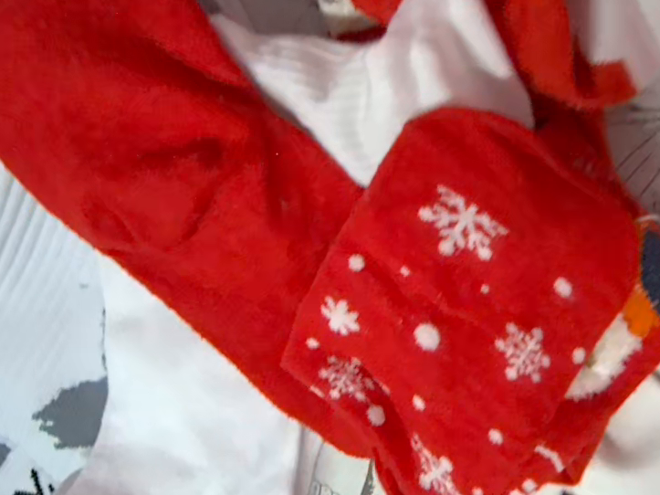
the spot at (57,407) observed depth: 269mm
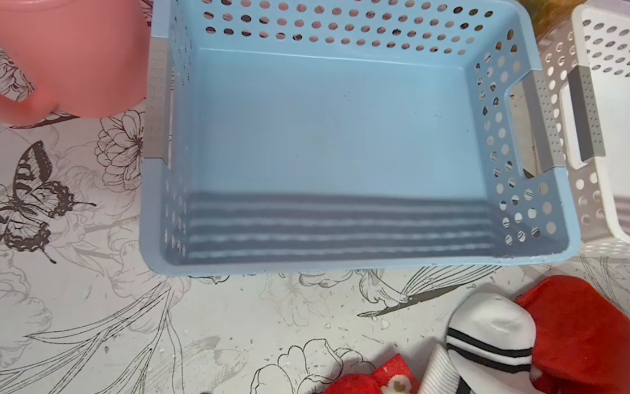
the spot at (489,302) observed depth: 310mm
